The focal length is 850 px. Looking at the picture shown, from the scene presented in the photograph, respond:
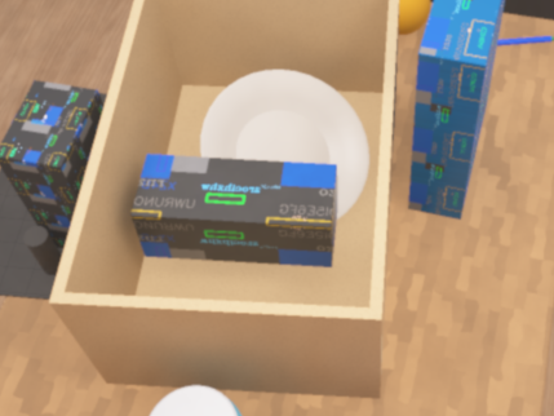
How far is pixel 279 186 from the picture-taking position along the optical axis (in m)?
0.795

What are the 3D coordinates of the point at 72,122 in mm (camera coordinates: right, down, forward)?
(-184, -78, 797)

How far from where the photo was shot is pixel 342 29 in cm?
91.1

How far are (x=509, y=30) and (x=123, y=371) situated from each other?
0.608 m

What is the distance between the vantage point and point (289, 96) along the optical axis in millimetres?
932

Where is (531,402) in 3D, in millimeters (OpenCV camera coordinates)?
(236, 181, 772)

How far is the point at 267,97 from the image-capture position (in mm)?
926

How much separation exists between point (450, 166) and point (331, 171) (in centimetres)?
11.7

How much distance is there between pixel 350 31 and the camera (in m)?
0.913

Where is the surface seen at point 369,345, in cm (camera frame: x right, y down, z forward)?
(7.6, 11.2, 69.1)

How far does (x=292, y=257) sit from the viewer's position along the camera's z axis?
0.811m

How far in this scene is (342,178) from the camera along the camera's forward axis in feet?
3.010

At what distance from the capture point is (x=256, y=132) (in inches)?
36.20

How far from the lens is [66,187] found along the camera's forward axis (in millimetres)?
800

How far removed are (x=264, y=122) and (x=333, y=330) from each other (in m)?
0.320

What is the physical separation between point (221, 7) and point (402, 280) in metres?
0.342
